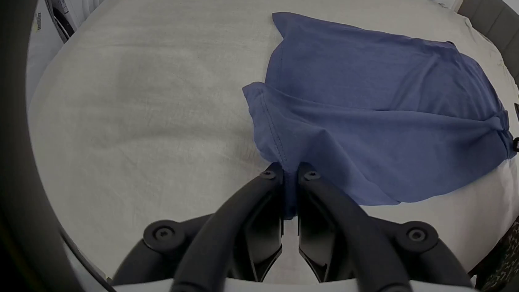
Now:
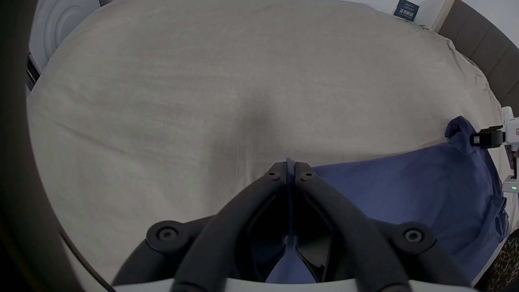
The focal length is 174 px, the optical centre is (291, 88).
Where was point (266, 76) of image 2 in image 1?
[300, 6]
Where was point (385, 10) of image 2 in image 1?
out of view
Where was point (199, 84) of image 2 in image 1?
[246, 7]
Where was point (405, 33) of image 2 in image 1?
[423, 4]
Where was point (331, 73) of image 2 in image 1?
[352, 11]
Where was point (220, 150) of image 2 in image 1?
[263, 40]
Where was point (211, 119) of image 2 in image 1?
[257, 25]
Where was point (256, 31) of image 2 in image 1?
out of view
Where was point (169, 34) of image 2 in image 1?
out of view
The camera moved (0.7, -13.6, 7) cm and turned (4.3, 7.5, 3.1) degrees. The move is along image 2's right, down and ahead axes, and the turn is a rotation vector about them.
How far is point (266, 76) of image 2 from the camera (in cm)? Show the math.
Match in image 1: (300, 6)
Lens distortion: too large to triangulate
Estimated depth ≈ 31.5 cm
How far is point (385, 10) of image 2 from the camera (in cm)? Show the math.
Match in image 1: out of view, so can't triangulate
Estimated depth ≈ 87.7 cm
